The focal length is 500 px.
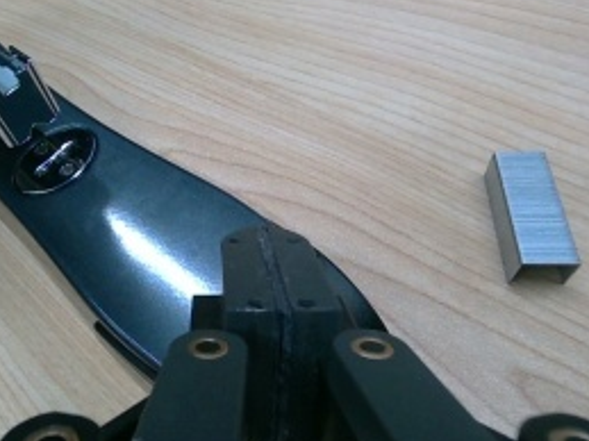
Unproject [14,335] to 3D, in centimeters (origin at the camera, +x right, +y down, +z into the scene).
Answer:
(-7.7, 3.2, 12.6)

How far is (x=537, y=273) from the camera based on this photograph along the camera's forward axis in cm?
13.2

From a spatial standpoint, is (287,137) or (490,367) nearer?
(490,367)

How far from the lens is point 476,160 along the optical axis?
0.15 m

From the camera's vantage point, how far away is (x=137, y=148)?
0.14 metres

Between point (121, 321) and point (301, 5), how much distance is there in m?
0.15

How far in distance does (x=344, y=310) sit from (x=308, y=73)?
12.4cm

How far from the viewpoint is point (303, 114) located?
168 mm

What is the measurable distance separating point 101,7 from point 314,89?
115 mm

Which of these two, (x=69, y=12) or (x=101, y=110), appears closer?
(x=101, y=110)

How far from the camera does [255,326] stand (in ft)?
0.23

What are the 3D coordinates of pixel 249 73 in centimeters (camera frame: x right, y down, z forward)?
(-1.7, -5.4, 18.3)

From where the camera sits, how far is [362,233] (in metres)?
0.14

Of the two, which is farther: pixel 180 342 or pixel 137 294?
pixel 137 294

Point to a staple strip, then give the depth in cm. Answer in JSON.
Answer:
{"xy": [531, 214], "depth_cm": 13.0}

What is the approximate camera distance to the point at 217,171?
6.17 inches

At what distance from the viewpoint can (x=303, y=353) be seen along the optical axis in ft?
0.23

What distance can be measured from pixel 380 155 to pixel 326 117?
0.078 ft
